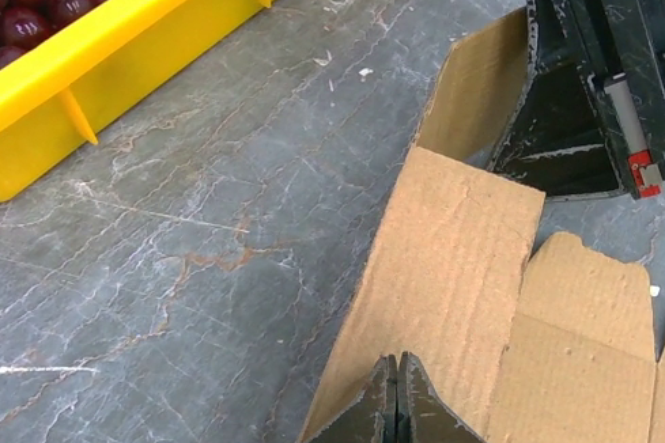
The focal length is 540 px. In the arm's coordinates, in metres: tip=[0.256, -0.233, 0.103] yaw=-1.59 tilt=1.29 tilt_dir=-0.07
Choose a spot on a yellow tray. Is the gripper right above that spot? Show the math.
Yellow tray: at (48, 103)
Where the gripper would land: (366, 430)
Gap right in the image ~ -0.136 m
Gap up in the image ~ 0.119 m
Image right, in the arm's axes = (cos(yaw), sin(yaw)) = (cos(-1.59), sin(-1.59)) = (-0.019, -1.000)
Image up, in the arm's axes = (-sin(yaw), cos(yaw)) = (1.000, -0.019)
Move = gap right * image right + gap up * image up = -0.136 * (-0.019, -1.000) + 0.119 * (1.000, -0.019) = (0.122, 0.134) m
Target = tip + move = (0.256, -0.233) + (0.122, 0.134) = (0.378, -0.099) m
Distance to move = sqrt(0.122**2 + 0.134**2) = 0.181 m
Lined up (within 0.02 m)? 0.181 >= 0.02, so no
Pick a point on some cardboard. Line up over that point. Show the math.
Cardboard: at (535, 347)
Where the gripper would land: (366, 430)
Gap right in the image ~ 0.082 m
Gap up in the image ~ 0.043 m
Image right, in the arm's axes = (cos(yaw), sin(yaw)) = (cos(-1.59), sin(-1.59)) = (-0.019, -1.000)
Image up, in the arm's axes = (-sin(yaw), cos(yaw)) = (1.000, -0.019)
Move = gap right * image right + gap up * image up = 0.082 * (-0.019, -1.000) + 0.043 * (1.000, -0.019) = (0.041, -0.083) m
Target = tip + move = (0.256, -0.233) + (0.041, -0.083) = (0.297, -0.316) m
Distance to move = sqrt(0.041**2 + (-0.083)**2) = 0.093 m
Lined up already (within 0.02 m)? 0.093 >= 0.02, so no
